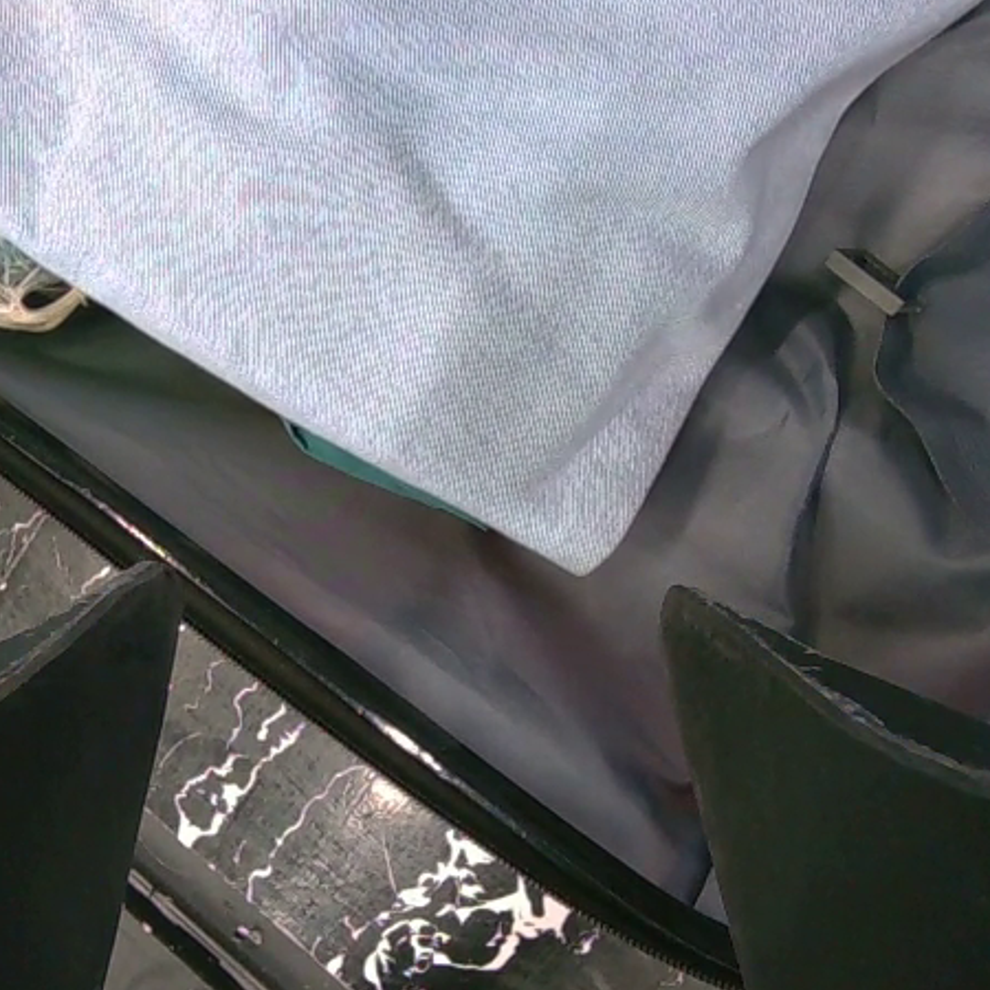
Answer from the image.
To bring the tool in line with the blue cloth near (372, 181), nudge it left.
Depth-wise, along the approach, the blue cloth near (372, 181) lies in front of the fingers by 13.0 cm.
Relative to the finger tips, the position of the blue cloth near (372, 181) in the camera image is higher.
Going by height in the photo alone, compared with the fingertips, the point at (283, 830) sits lower.
